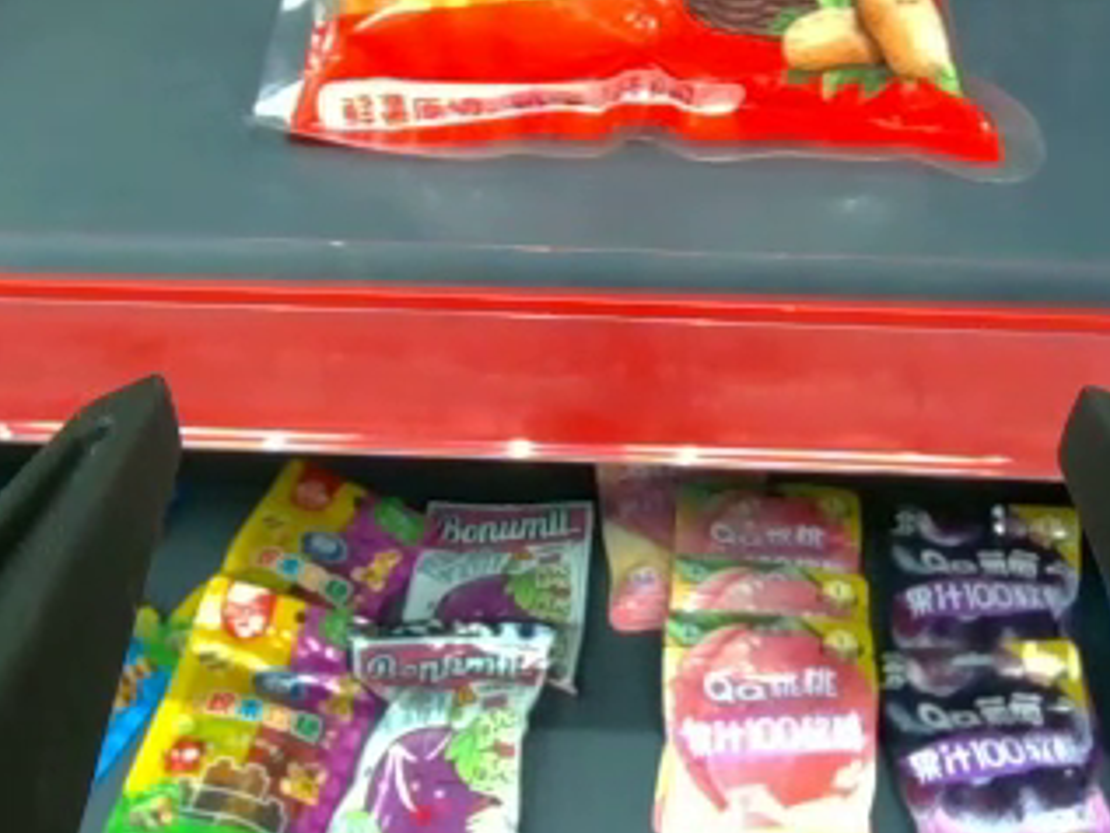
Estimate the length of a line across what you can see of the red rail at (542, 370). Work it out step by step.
Real size: about 3.7 cm
Endpoints: (540, 456), (545, 295)
Apparent size = sqrt((545 - 540)^2 + (456 - 295)^2) = 161 px
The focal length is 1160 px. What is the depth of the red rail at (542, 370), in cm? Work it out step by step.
Distance from the camera = focal length * real size / apparent size = 1160 * 3.7 / 161 = 26.7 cm
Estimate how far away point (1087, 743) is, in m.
0.620
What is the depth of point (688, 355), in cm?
26.4
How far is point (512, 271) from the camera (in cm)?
26.4
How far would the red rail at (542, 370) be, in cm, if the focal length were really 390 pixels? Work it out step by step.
Distance from the camera = focal length * real size / apparent size = 390 * 3.7 / 161 = 9.0 cm
